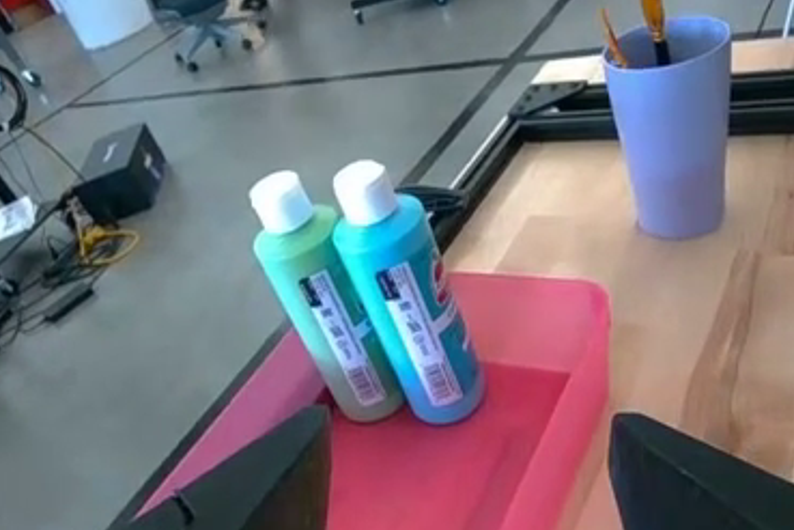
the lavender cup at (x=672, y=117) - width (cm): 7.0
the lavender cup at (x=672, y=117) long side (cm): 14.0
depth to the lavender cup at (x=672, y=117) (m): 0.425
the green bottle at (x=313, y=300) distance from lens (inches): 14.9
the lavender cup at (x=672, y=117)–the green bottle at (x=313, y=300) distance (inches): 9.7
